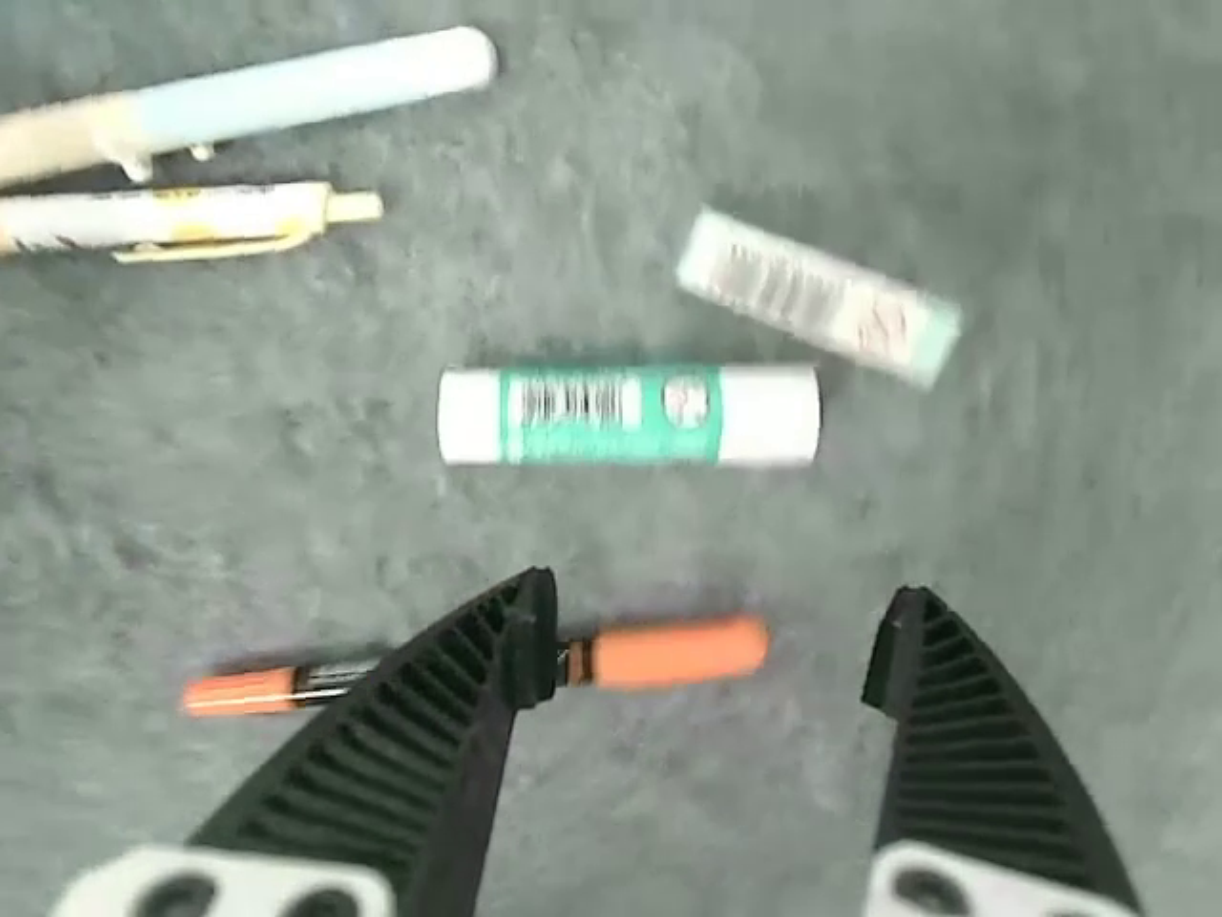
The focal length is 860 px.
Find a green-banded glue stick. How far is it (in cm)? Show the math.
Pixel: (631, 419)
Endpoints: (438, 413), (819, 416)
Size in pixels = sqrt((819 - 438)^2 + (416 - 413)^2) = 381 px
Real size: about 8.3 cm
Depth = focal length * real size / size in pixels = 860 * 8.3 / 381 = 18.7 cm
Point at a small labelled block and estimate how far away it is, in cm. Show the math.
Pixel: (820, 295)
Endpoints: (685, 246), (950, 350)
Size in pixels = sqrt((950 - 685)^2 + (350 - 246)^2) = 285 px
Real size: about 6.1 cm
Depth = focal length * real size / size in pixels = 860 * 6.1 / 285 = 18.4 cm
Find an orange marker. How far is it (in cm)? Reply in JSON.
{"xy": [611, 656], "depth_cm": 20.5}
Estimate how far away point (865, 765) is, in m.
0.23
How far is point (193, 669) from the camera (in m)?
0.21
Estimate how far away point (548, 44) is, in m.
0.18
